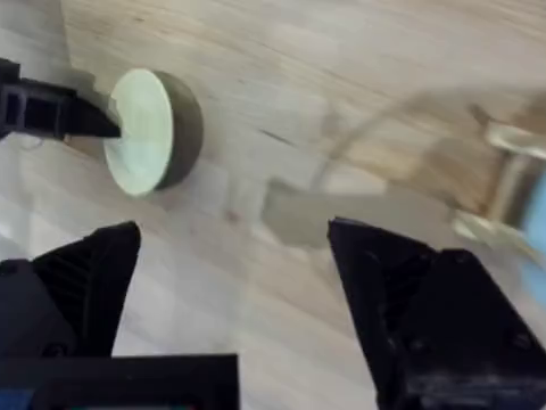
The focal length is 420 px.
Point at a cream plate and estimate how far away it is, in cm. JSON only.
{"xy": [141, 130], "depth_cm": 38.9}
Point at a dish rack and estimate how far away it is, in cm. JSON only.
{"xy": [511, 171], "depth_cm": 30.2}
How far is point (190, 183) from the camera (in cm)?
40.3
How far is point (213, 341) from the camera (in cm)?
41.4
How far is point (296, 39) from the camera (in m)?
0.35
